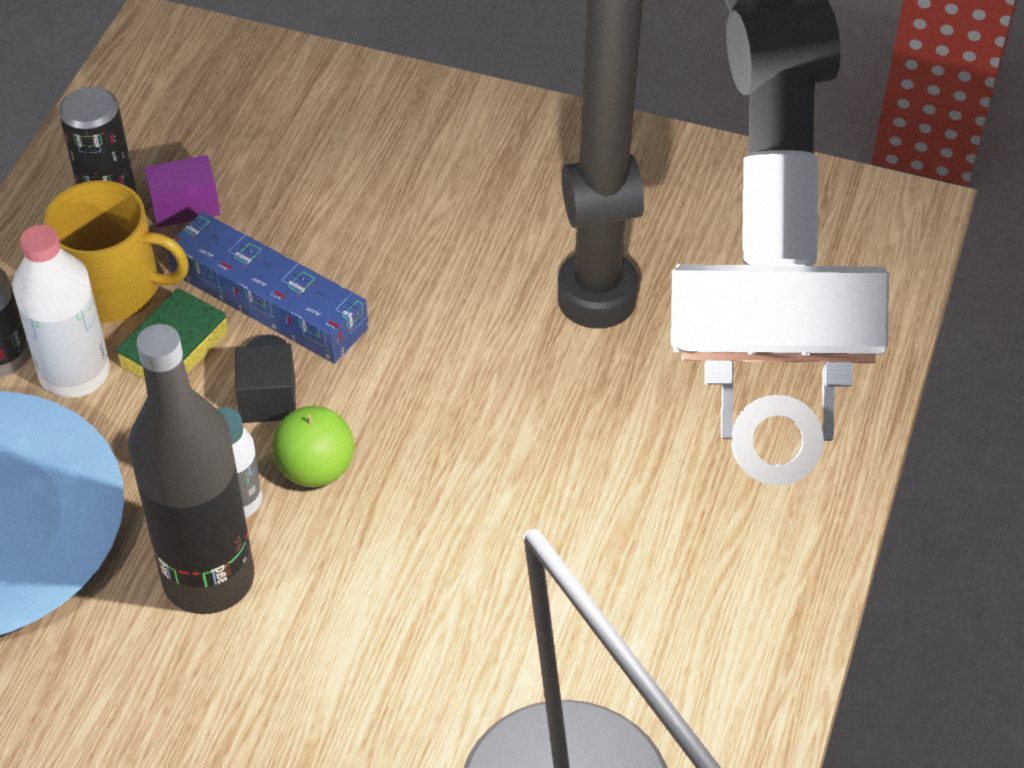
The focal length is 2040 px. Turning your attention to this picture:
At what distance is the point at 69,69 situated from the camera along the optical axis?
117.00 inches

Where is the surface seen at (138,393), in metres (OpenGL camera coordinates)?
(-0.327, -0.008, -1.787)

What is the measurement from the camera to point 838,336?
4.265 ft

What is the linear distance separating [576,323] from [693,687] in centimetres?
38.0

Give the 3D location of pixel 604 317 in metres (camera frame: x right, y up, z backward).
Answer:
(0.082, 0.059, -1.817)

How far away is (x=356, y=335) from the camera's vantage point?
5.965 feet

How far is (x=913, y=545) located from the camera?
96.66 inches

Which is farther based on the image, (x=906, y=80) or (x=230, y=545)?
(x=906, y=80)

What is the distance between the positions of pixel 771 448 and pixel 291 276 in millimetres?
450

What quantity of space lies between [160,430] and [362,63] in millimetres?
677

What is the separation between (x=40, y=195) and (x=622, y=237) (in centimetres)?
57.0

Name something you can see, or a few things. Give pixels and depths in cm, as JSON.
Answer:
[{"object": "bottle", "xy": [59, 316], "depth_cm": 170.1}, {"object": "block", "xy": [264, 382], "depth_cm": 173.4}]

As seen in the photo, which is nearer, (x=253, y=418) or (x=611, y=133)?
(x=611, y=133)

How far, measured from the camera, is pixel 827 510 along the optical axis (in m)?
1.710

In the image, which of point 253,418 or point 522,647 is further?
point 253,418

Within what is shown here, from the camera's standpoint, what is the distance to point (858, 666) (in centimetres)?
235.1

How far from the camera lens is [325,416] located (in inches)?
66.73

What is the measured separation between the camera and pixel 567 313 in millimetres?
1831
